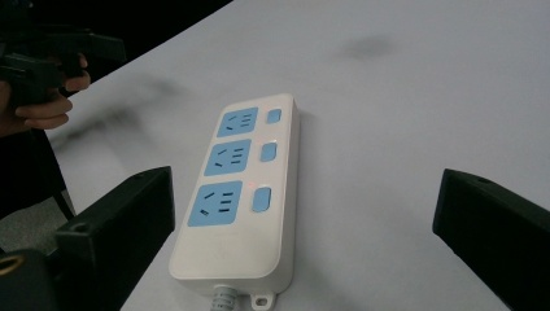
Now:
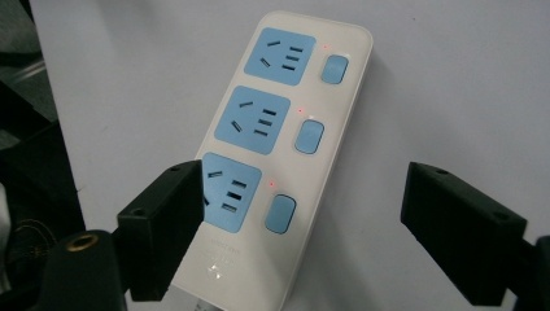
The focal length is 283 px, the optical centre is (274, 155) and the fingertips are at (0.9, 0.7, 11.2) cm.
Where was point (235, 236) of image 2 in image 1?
[232, 225]
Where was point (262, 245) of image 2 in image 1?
[254, 222]
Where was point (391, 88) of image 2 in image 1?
[320, 123]
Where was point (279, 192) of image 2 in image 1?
[257, 188]
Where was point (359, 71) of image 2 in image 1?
[289, 111]
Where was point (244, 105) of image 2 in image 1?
[221, 152]
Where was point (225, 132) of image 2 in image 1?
[211, 171]
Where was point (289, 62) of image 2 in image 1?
[245, 122]
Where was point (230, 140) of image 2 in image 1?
[216, 173]
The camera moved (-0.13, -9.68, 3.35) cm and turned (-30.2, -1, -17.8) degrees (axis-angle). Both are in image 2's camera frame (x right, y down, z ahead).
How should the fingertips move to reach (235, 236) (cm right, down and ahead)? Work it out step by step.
Same point in image 1: (232, 225)
Lens distortion: small
With the camera's turn undone = (232, 225) rotated by (30.2, 1, 17.8) degrees = (240, 59)
Parallax in y = 59 - 236 = -177 px
Pixels from centre = 59 - 155 = -96 px
Depth = (focal length * move down - pixels from centre * move ahead) / parallax = (283 * (-9.68) - (-96) * 3.35) / (-177) = (-2739.44 - (-321.6)) / (-177) = -2417.84 / (-177) = 13.7 cm
Right of the camera = (x - centre x) * depth / focal length = (235 - 274) * 13.7 / 283 = -1.9 cm
Down from the camera = (y - centre y) * depth / focal length = (236 - 155) * 13.7 / 283 = 3.9 cm
Offset = (right, down, depth) - fingertips = (-1.9, 3.9, 13.7) - (0.9, 0.7, 11.2) = (-2.8, 3.2, 2.5) cm
Would closing now pinch that exact spot? no
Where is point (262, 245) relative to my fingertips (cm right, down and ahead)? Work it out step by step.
Same point in image 1: (254, 222)
Lens distortion: small
With the camera's turn undone = (254, 222) rotated by (30.2, 1, 17.8) degrees = (263, 63)
Parallax in y = 63 - 245 = -182 px
Pixels from centre = 63 - 155 = -92 px
Depth = (focal length * move down - pixels from centre * move ahead) / parallax = (283 * (-9.68) - (-92) * 3.35) / (-182) = (-2739.44 - (-308.2)) / (-182) = -2431.24 / (-182) = 13.4 cm
Right of the camera = (x - centre x) * depth / focal length = (262 - 274) * 13.4 / 283 = -0.6 cm
Down from the camera = (y - centre y) * depth / focal length = (245 - 155) * 13.4 / 283 = 4.3 cm
Offset = (right, down, depth) - fingertips = (-0.6, 4.3, 13.4) - (0.9, 0.7, 11.2) = (-1.5, 3.6, 2.2) cm
Would closing now pinch that exact spot? no
